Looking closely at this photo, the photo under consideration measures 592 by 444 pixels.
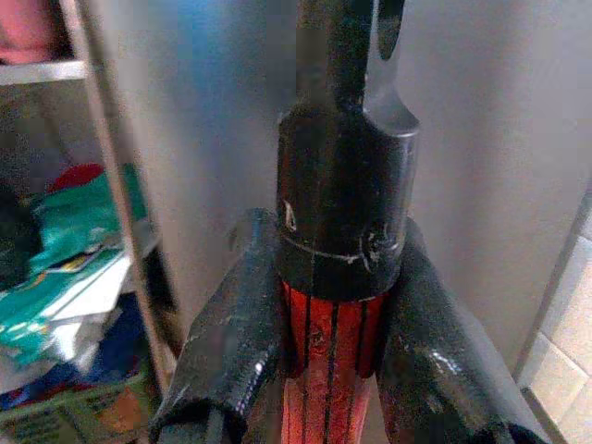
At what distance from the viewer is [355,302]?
63mm

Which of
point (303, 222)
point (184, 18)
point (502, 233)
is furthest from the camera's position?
point (502, 233)

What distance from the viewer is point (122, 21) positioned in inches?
10.03

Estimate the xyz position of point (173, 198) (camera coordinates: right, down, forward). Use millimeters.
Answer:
(-109, -21, 333)

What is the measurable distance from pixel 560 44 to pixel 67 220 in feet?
2.399

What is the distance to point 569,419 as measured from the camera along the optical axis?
0.722 metres

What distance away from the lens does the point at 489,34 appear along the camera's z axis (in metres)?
0.334

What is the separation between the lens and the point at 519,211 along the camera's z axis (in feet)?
1.572

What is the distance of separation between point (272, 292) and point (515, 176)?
465 millimetres

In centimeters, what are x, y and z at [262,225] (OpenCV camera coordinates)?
(-0.8, 0.1, 8.6)

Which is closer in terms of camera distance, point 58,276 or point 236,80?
point 236,80

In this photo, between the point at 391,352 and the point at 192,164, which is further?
the point at 192,164

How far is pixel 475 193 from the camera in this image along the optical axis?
43.6 cm

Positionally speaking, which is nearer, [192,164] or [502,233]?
[192,164]

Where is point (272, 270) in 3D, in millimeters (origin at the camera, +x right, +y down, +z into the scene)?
(-5, 9, 70)

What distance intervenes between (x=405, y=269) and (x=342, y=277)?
1.5 centimetres

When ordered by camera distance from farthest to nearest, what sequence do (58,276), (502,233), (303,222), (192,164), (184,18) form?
1. (58,276)
2. (502,233)
3. (192,164)
4. (184,18)
5. (303,222)

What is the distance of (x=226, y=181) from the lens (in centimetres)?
33.6

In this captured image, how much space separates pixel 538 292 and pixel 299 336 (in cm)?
66.8

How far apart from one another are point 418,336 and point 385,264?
0.040 feet

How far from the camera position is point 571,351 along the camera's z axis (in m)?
0.694

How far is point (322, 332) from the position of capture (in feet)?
0.219

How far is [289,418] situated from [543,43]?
1.390 ft
